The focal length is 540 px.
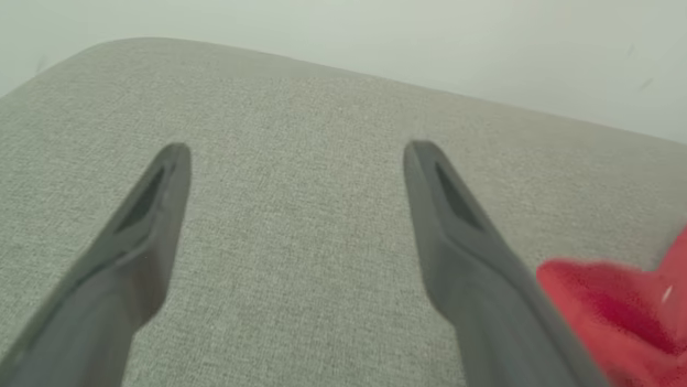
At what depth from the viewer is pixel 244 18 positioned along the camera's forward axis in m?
0.647

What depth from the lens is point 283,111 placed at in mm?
401

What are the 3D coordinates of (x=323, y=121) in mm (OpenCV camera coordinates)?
(-16, -54, 393)

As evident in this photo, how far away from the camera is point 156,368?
0.220 meters

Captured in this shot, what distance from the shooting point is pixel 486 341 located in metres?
0.078

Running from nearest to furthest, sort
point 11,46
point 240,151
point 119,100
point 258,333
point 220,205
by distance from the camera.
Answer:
point 258,333, point 220,205, point 240,151, point 119,100, point 11,46

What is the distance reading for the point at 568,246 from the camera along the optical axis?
31.8cm

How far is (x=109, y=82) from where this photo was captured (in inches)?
16.28

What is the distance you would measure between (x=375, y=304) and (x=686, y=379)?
123 millimetres

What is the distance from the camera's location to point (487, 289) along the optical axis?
0.081 meters

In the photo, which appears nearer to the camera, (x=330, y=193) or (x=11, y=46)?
(x=330, y=193)

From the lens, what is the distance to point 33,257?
252 mm

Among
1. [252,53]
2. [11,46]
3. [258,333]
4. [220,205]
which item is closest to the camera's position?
[258,333]

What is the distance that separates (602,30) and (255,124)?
1.466 ft

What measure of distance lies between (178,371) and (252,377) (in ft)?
0.101

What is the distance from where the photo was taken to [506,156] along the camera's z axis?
39.6 cm

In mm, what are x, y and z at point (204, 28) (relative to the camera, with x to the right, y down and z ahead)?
(-180, -214, 658)

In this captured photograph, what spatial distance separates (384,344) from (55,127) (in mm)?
264

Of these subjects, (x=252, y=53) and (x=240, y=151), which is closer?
(x=240, y=151)

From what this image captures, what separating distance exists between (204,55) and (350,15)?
0.221m

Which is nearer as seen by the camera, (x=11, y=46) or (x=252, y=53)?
(x=252, y=53)

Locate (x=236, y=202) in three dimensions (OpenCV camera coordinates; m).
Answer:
(-0.062, 0.005, 0.303)

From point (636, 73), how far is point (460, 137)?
350 millimetres
